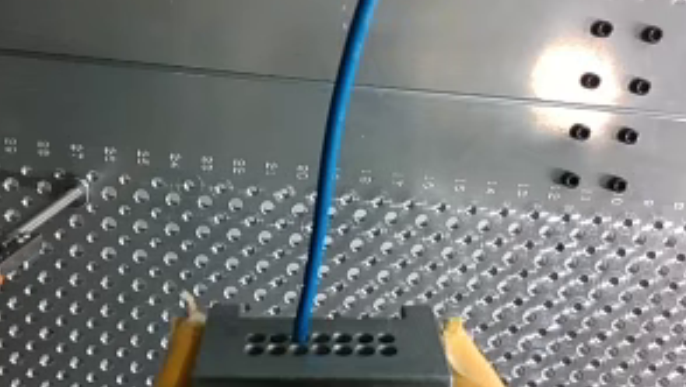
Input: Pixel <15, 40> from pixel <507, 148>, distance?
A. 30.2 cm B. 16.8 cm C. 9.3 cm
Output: A.
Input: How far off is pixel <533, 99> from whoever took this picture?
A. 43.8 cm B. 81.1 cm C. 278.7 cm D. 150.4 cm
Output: A.
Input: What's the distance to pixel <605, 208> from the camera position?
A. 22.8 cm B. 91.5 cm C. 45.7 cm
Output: C.
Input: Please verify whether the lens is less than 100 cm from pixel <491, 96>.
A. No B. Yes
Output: B.
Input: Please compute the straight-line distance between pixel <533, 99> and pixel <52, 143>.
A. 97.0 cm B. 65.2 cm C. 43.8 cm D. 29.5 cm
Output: D.
